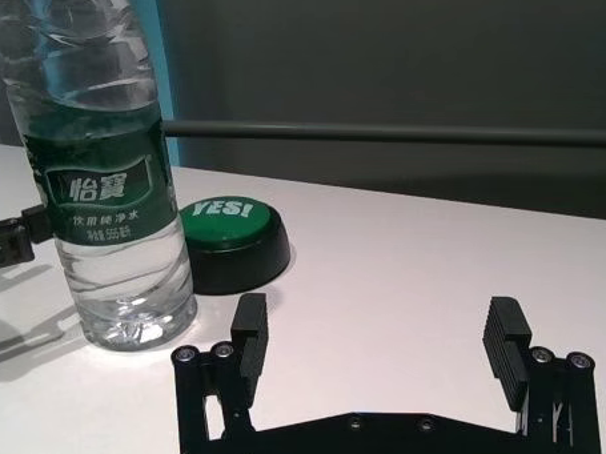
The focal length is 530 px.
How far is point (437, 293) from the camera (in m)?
0.333
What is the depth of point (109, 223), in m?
0.246
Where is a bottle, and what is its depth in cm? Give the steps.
Location: (75, 60)
Edges: (26, 147), (158, 111)
Size in the image = √((158 - 26)² + (147 - 111)²) = 137 px
Actual size ≈ 5.9 cm
Distance = focal length × actual size / size in the image = 530 × 5.9 / 137 = 22.8 cm
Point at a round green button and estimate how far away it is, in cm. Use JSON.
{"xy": [216, 223], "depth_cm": 33.4}
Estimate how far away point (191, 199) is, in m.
0.453
